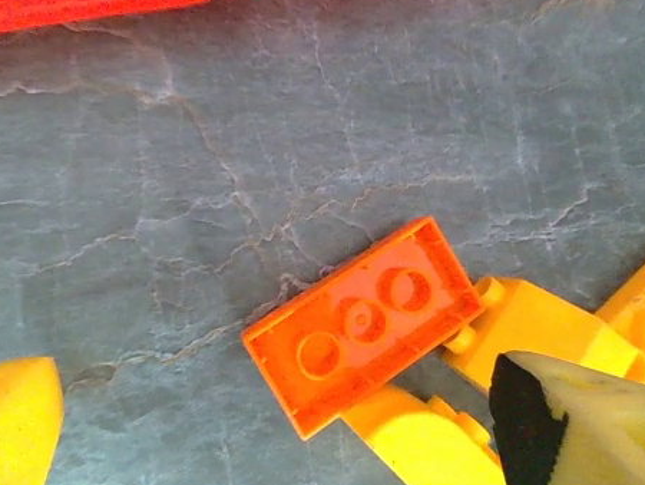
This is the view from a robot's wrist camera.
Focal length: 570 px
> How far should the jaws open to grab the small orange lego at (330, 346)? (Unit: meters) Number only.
0.033
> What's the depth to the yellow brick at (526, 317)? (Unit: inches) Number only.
6.2
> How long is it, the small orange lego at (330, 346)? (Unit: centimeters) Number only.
6.3
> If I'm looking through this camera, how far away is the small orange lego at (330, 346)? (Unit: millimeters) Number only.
156
